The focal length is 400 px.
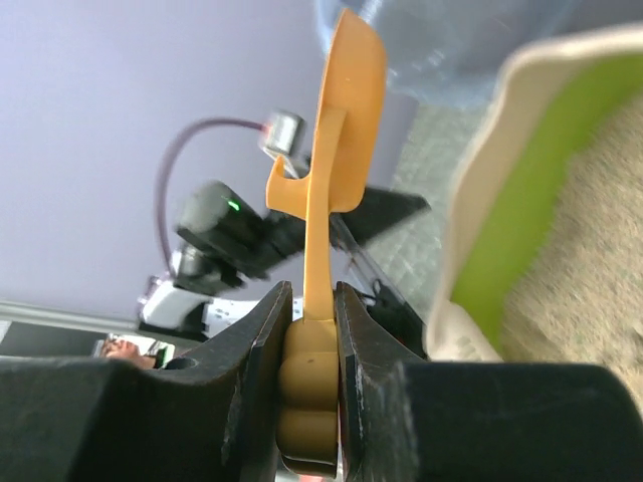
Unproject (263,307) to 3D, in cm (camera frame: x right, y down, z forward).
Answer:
(-1.9, 2.0, 11.2)

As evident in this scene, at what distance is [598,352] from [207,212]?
38.0 centimetres

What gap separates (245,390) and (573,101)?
394mm

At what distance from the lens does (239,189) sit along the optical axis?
0.826 meters

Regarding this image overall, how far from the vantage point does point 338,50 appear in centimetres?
18.7

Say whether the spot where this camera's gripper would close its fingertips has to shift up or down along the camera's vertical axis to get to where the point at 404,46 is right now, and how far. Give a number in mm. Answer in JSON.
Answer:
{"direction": "up", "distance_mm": 185}

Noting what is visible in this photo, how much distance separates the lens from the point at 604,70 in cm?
31.9

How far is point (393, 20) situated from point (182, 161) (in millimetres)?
580

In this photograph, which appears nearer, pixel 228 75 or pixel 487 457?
pixel 487 457

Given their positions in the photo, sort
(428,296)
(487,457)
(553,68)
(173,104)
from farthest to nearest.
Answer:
(173,104), (428,296), (553,68), (487,457)

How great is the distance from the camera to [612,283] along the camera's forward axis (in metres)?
0.346

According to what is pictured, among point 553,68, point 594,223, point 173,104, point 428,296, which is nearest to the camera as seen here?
point 553,68

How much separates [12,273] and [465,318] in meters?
0.868

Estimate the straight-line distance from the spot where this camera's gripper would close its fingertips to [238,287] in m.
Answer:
0.325

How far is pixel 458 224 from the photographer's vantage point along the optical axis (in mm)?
384

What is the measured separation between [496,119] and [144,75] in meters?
0.641

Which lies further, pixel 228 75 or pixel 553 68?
pixel 228 75

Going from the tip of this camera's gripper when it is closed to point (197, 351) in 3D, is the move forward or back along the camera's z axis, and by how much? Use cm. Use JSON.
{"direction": "back", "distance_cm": 6.8}

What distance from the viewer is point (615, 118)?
0.367m

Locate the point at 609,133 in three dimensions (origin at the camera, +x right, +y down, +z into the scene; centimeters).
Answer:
(26.6, -10.1, 37.0)

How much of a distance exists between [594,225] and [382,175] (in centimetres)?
54.6

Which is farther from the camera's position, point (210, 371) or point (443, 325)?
point (443, 325)

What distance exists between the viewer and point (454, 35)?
323 millimetres

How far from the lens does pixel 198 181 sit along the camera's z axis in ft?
2.631

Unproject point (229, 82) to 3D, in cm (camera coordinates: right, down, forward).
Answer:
(-19.2, -30.1, 75.5)

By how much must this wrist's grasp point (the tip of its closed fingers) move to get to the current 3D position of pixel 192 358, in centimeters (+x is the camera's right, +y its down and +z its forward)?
(-2.1, 0.5, -7.4)

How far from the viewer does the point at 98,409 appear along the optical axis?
1.34 inches
